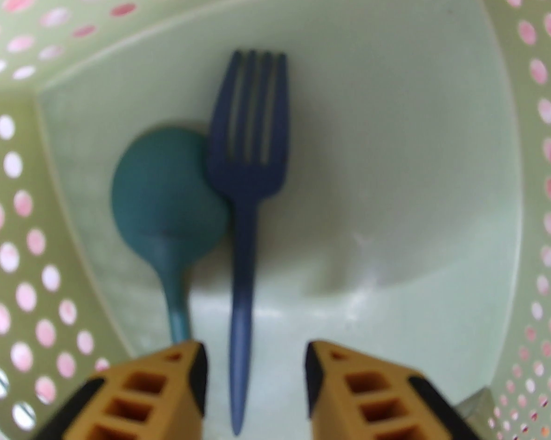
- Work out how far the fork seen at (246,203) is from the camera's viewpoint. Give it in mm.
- approximately 91 millimeters
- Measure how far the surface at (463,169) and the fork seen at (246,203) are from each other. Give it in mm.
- approximately 80 millimeters
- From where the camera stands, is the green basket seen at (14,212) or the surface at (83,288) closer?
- the green basket seen at (14,212)
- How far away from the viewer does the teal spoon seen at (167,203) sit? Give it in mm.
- approximately 87 millimeters
